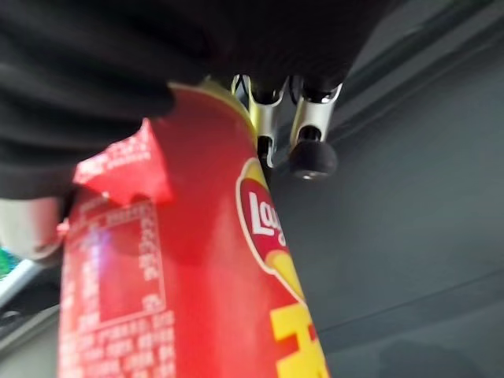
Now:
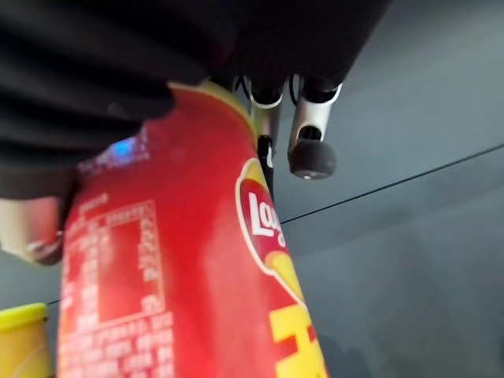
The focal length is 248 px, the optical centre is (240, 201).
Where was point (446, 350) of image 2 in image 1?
out of view
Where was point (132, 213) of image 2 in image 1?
moved
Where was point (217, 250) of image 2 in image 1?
moved
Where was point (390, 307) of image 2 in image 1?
[485, 362]
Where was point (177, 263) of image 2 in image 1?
moved
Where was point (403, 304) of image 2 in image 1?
[495, 360]
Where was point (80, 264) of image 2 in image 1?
on the gripper
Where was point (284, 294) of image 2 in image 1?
on the gripper
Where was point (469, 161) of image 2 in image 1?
out of view
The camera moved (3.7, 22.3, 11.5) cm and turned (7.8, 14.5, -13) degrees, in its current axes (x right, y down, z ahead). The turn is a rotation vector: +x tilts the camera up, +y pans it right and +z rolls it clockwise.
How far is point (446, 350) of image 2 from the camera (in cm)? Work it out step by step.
Match in image 1: out of view, so can't triangulate
Depth by eye ≈ 22.6 cm
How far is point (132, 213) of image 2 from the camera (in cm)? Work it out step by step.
Match in image 1: it moved, so can't triangulate
Depth by eye ≈ 6.7 cm
